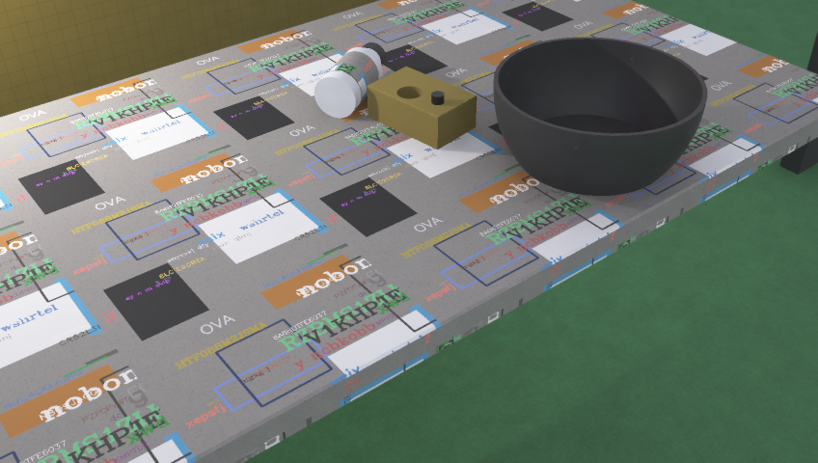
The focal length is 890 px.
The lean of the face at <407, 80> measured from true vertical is 90 deg.
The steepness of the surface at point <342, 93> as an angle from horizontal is 90 deg.
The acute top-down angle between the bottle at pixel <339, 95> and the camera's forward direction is 21 deg.
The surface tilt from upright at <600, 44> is 3 deg.
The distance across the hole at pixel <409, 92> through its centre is 3 cm.
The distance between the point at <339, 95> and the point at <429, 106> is 10 cm.
